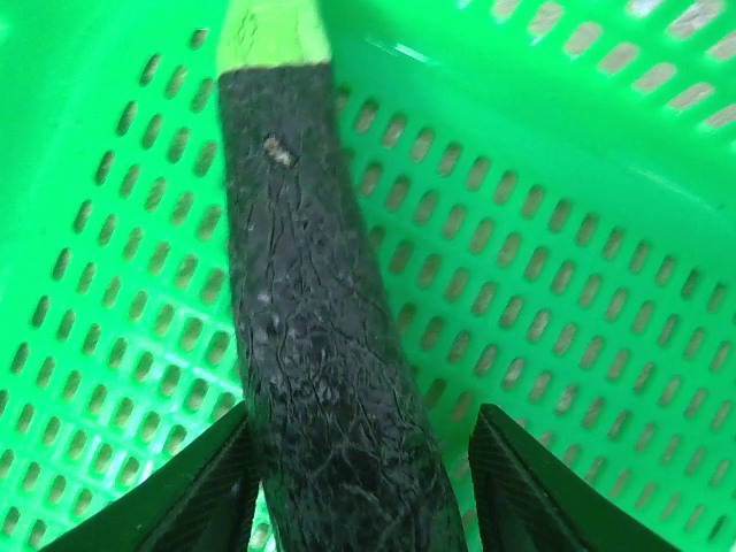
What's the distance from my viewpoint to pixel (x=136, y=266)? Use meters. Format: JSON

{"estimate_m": 0.098}

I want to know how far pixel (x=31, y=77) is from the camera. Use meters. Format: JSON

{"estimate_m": 0.085}

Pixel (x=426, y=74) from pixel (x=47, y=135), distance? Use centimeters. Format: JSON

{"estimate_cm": 7.9}

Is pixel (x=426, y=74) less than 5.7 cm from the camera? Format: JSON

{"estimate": false}

